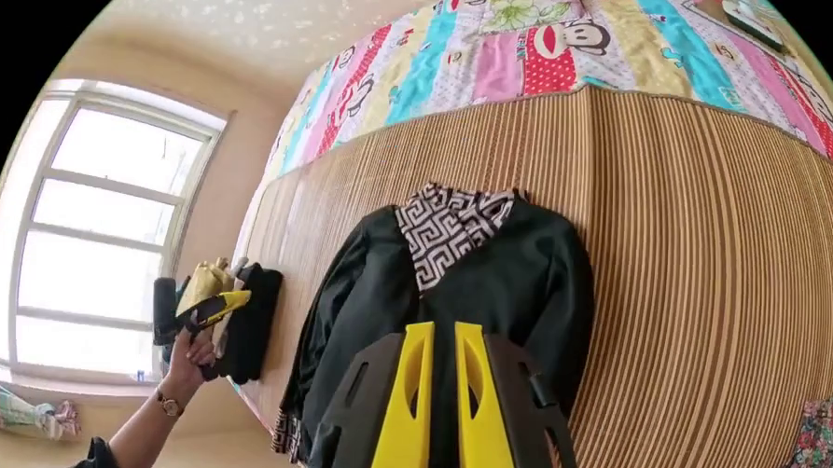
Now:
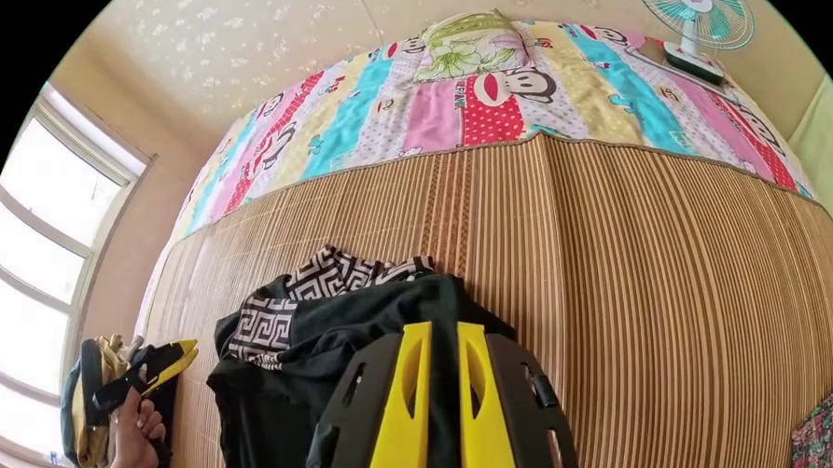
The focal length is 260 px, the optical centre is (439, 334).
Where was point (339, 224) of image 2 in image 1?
[419, 162]
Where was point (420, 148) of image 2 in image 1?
[486, 97]
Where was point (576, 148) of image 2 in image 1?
[620, 99]
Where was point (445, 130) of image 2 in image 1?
[508, 81]
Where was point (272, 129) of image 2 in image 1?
[351, 80]
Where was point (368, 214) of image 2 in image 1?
[443, 154]
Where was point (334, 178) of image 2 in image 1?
[414, 123]
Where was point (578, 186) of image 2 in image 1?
[618, 136]
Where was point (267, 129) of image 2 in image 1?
[345, 80]
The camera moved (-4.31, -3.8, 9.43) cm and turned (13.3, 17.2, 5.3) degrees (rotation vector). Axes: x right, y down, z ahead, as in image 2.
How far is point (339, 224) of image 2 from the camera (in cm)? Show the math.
Match in image 1: (419, 162)
Lens distortion: too large to triangulate
Estimated depth ≈ 36.8 cm
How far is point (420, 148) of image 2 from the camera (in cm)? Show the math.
Match in image 1: (486, 97)
Lens distortion: too large to triangulate
Estimated depth ≈ 37.4 cm
